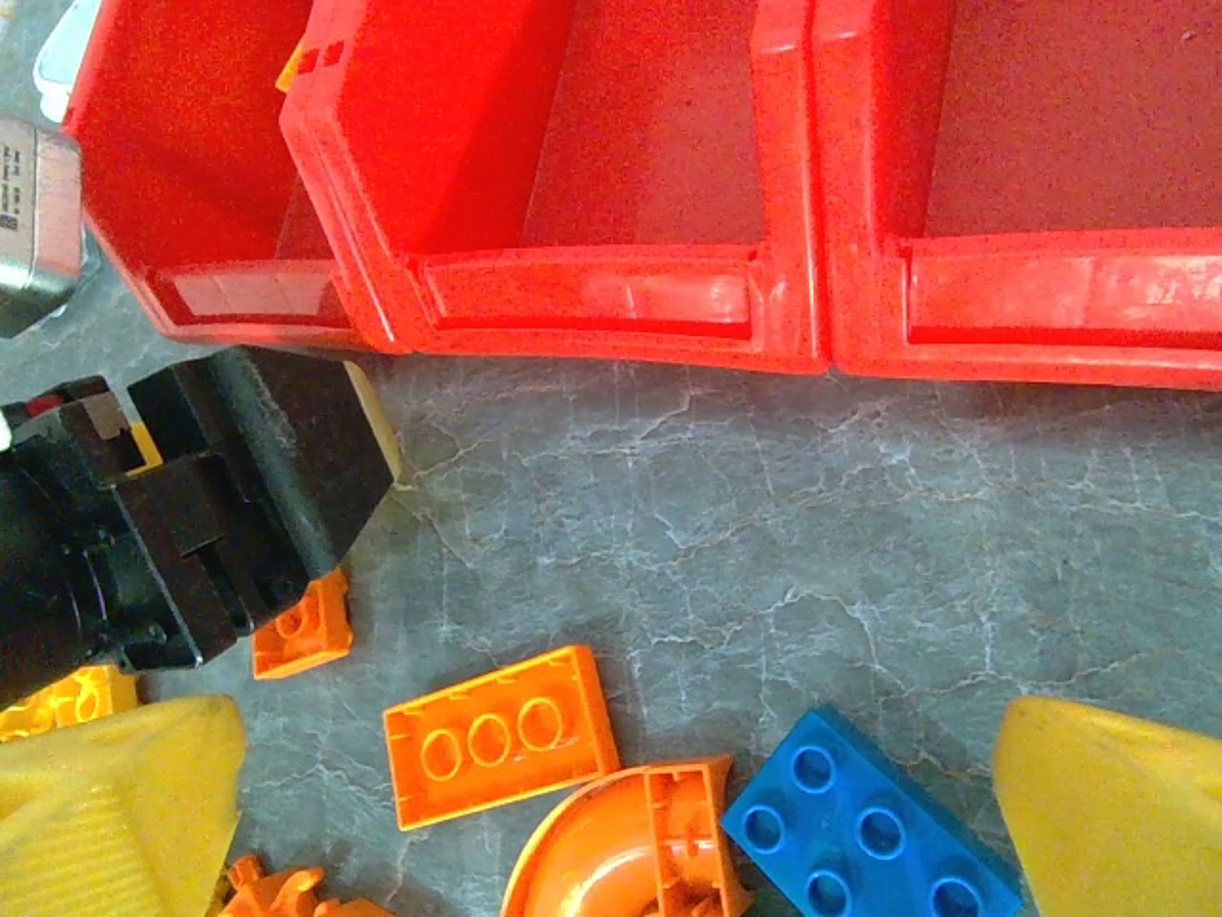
**Question:** Does a tool sliding straight from the orange lego @ (501,732) to the blue lego @ (869,841) move toward the image's left edge?
1) yes
2) no
**Answer:** 2

**Question:** Suppose the image is cut down the middle and the two halves trade places. Would the blue lego @ (869,841) then sit in the left-hand half?
1) no
2) yes
**Answer:** 2

